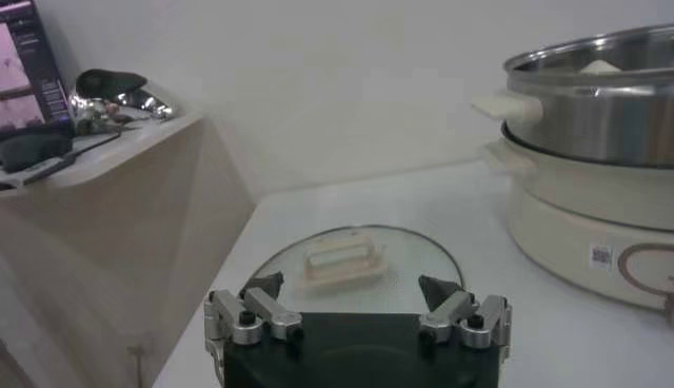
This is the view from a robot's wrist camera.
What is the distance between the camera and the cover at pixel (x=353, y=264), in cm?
Roughly 41.5 cm from the viewpoint.

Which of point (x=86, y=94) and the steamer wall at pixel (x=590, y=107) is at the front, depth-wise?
The steamer wall at pixel (x=590, y=107) is closer to the camera.

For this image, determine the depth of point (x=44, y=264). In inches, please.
Looks like 35.8 in.

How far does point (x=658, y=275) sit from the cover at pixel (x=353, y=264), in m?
Straight line: 0.286 m.

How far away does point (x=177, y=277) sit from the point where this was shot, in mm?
It's roughly 893 mm from the lens.

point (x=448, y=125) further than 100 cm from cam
No.

